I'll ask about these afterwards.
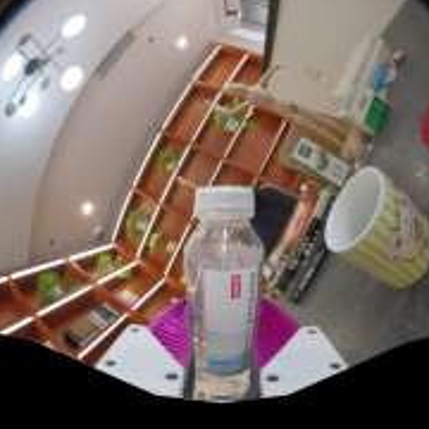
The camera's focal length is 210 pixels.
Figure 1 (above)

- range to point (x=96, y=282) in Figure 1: 1.83 metres.
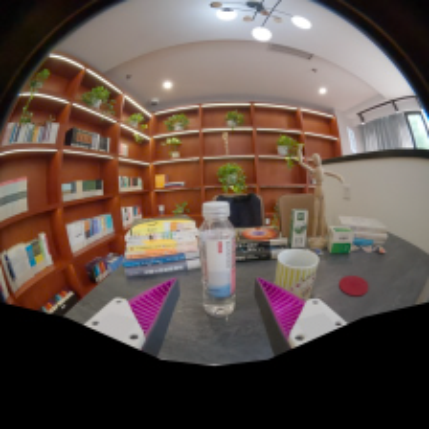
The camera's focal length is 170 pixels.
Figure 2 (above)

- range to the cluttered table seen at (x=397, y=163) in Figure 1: 0.20 metres.
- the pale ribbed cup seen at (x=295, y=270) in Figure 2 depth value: 0.22 metres.
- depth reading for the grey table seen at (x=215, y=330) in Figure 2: 0.21 metres.
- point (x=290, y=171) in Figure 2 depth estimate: 2.34 metres.
